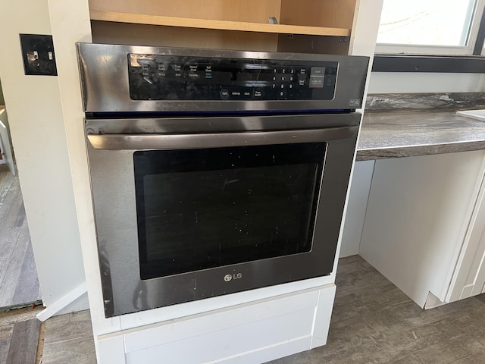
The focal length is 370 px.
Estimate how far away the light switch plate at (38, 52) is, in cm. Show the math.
Opposite edges: (38, 34), (38, 75)
Real span ≈ 13.0 cm
Span in pixels = 75 - 34 = 41 px
Depth = focal length * real span / span in pixels = 370 * 13.0 / 41 = 117.3 cm
